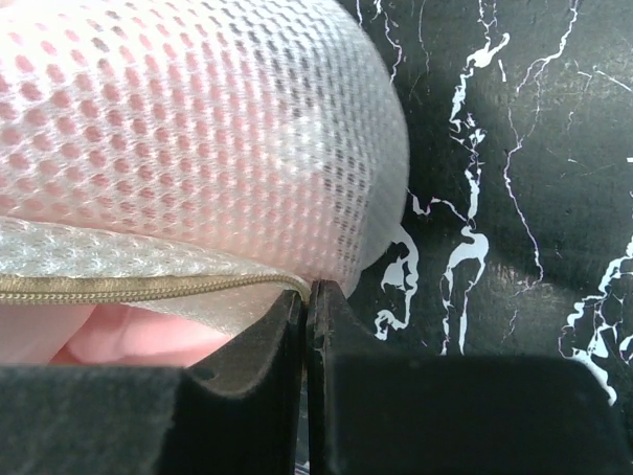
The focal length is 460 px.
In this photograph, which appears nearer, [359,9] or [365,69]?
[365,69]

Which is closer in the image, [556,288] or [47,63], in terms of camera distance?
[47,63]

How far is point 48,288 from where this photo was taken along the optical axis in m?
0.099

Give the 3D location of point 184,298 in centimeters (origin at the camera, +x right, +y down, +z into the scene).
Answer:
(-3.6, 1.7, 12.4)

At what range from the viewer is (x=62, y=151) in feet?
0.340

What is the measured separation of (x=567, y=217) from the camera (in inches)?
8.46

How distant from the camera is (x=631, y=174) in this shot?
19.8 centimetres

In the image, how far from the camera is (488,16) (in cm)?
22.1

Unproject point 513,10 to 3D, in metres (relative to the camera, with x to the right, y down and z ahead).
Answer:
(0.095, -0.110, 0.214)

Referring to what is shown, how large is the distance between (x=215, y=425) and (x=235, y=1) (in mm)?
121

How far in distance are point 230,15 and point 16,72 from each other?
0.056 metres

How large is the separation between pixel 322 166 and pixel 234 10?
0.165ft

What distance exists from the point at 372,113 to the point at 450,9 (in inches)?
4.48

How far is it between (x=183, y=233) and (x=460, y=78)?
17.7 cm

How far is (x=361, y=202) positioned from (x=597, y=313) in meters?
0.143

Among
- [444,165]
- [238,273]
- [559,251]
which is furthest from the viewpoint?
[444,165]

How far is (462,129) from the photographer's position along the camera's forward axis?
0.235 m

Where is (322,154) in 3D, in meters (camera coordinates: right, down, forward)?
(0.002, -0.026, 0.140)

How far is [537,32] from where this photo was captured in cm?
21.0

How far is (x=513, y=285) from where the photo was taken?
0.767ft

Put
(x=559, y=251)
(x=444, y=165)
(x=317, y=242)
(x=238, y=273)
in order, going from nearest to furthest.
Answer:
1. (x=238, y=273)
2. (x=317, y=242)
3. (x=559, y=251)
4. (x=444, y=165)

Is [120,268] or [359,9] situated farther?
[359,9]

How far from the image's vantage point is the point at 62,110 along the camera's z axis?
10.2cm
